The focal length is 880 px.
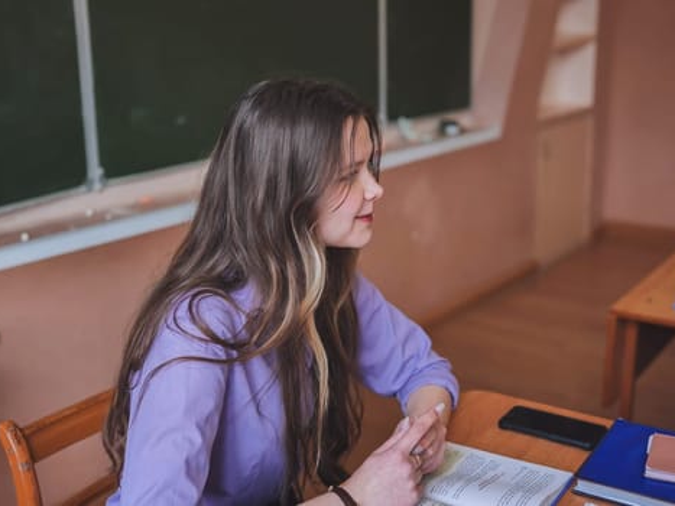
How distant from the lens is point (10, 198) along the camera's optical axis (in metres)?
2.16

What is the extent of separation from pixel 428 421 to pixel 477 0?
10.6ft

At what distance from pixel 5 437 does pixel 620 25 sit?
16.4 ft

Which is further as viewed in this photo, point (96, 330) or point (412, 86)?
point (412, 86)

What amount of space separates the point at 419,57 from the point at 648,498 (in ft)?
9.20

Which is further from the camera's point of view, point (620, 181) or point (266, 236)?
point (620, 181)

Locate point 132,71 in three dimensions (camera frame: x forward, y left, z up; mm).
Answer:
(2401, 560, 495)

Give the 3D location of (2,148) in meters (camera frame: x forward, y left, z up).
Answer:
(2.11, 0.81, 0.25)

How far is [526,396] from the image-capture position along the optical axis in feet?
10.9

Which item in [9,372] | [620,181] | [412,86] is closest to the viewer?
[9,372]

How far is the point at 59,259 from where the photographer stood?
226 cm

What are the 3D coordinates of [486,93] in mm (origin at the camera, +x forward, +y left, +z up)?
(4216, -710, 762)

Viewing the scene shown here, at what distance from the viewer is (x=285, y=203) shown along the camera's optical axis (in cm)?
121

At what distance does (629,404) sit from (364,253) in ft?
4.30

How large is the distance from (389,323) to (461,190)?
2.63 metres

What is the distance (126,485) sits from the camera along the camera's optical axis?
1102 mm

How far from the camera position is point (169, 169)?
102 inches

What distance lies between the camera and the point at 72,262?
90.5 inches

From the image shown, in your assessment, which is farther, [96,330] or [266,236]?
[96,330]

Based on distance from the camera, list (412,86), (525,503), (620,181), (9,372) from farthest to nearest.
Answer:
(620,181) → (412,86) → (9,372) → (525,503)

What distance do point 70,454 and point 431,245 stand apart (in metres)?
2.03

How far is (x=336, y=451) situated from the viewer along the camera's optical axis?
1.49 m

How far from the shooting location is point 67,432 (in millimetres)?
1332
